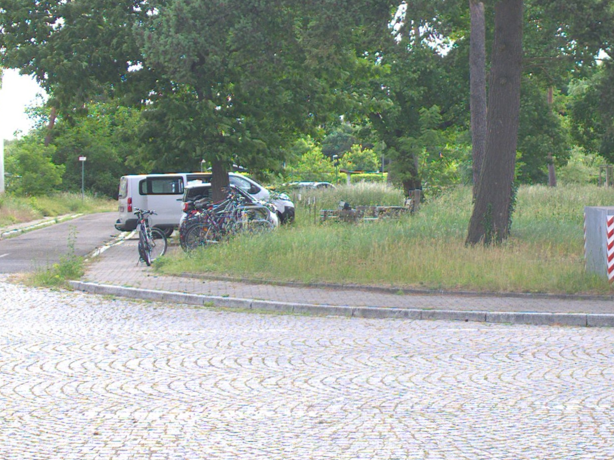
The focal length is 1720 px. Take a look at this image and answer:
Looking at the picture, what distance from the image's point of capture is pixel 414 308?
20.6 metres

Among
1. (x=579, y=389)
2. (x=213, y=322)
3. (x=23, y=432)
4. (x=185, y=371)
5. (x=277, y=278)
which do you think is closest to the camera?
(x=23, y=432)

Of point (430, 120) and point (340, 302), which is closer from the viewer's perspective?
point (340, 302)

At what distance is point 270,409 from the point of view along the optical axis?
11.6 m

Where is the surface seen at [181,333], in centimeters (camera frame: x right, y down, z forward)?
(-126, 104, 1735)

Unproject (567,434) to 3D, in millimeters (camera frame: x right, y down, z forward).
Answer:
(1578, 1228, 10429)

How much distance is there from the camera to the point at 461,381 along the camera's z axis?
12946 mm

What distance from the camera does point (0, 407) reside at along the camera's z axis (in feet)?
38.6

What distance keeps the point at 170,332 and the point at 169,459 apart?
7877 mm

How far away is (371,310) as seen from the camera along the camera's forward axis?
20.6 metres

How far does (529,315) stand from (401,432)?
9023mm

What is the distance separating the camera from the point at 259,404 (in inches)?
465

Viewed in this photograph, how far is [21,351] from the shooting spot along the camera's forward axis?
612 inches

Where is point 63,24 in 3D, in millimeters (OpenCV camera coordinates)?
(-5732, -4793, 40529)

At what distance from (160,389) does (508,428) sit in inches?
122

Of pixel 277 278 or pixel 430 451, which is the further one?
pixel 277 278

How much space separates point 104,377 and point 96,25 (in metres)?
28.1

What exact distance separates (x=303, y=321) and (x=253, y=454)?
31.8 feet

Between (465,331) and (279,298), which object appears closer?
(465,331)

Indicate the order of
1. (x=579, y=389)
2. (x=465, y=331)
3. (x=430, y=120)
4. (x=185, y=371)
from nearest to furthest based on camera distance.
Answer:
(x=579, y=389)
(x=185, y=371)
(x=465, y=331)
(x=430, y=120)

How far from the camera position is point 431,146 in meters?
62.5

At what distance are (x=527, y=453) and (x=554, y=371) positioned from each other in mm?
3885

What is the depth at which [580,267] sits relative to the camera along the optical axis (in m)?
23.2
